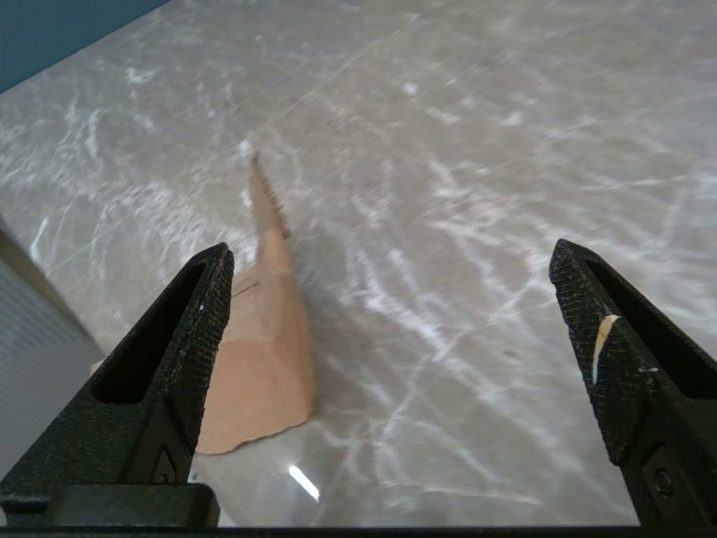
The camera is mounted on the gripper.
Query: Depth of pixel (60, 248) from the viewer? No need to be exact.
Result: Close to 10 in.
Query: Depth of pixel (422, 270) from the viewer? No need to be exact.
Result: Close to 8 in.
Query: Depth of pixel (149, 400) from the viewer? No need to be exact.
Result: Close to 3 in.
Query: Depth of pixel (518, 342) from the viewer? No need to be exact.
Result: Close to 6 in.
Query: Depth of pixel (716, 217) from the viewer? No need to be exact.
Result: Close to 7 in.
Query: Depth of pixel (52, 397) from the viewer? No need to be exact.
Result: Close to 36 in.
